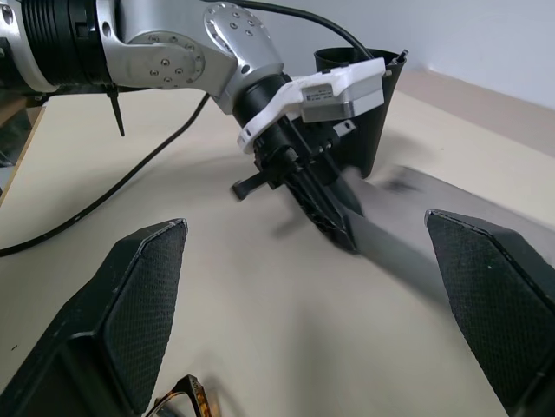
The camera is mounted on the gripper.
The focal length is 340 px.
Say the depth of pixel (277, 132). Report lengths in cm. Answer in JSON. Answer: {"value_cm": 23.5}
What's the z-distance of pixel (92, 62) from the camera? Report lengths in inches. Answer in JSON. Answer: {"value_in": 8.4}
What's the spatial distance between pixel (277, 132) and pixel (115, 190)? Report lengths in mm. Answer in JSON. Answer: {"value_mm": 175}
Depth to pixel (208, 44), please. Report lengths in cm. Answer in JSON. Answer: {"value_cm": 22.6}
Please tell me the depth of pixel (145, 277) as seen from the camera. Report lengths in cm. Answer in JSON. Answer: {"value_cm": 7.2}
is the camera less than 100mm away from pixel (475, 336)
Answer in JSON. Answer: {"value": true}
